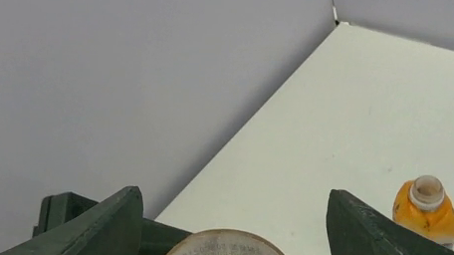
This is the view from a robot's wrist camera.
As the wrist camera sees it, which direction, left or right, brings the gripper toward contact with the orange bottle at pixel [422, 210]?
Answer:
right
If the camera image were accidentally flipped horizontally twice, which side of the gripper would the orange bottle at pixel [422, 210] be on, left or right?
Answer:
right
